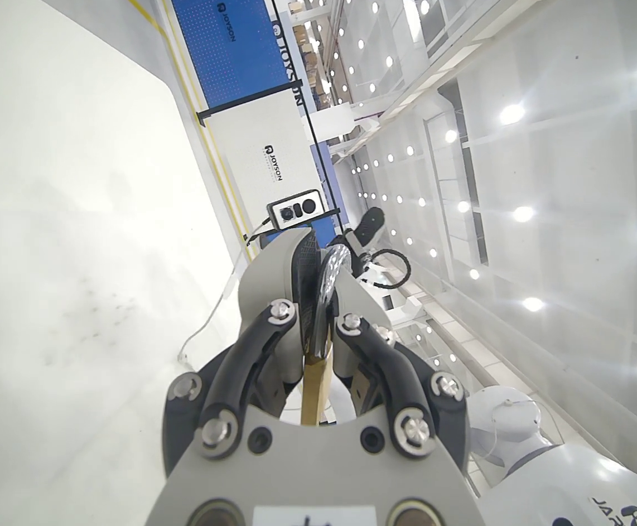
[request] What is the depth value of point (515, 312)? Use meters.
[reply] About 7.664 m.
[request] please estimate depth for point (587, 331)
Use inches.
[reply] 227.6 in, roughly.
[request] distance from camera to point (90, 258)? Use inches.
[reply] That's 10.6 in.
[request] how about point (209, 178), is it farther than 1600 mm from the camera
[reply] yes
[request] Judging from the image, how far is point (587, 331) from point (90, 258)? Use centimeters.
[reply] Around 868.5 cm.
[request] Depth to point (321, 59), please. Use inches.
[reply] The depth is 362.5 in.
